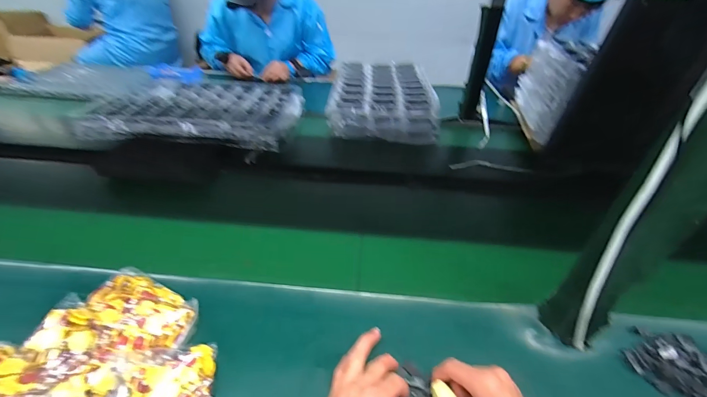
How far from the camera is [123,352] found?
1.215 feet

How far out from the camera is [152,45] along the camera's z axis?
183.9cm

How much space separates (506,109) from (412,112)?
11.93 inches

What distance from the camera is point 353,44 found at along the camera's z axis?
147.8 cm

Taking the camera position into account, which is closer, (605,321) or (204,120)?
(605,321)

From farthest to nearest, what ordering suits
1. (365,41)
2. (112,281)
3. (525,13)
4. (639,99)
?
(365,41) > (525,13) > (639,99) > (112,281)

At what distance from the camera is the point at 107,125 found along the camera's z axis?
2.334 ft

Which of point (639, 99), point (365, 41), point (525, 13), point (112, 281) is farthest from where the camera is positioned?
point (365, 41)

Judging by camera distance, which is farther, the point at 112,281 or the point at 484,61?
the point at 484,61

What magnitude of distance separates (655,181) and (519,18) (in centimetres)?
120.2

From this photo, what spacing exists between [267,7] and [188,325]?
1098 mm

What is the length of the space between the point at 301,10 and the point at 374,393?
1.265 m

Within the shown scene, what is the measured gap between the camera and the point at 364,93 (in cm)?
91.9

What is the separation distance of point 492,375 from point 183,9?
9.124 feet

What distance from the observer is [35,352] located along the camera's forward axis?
1.162ft

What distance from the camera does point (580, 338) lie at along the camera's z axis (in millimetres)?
409

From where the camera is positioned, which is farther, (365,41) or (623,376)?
(365,41)

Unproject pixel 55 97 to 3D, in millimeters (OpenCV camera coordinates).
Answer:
(-903, -307, 960)

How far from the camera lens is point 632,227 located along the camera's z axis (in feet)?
1.010

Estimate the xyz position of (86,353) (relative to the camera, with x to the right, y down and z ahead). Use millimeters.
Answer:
(-298, 172, 352)

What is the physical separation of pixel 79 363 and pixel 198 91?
742 millimetres

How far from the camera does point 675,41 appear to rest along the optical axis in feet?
1.442

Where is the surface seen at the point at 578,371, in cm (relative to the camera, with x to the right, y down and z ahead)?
(28.3, 21.8, 39.7)
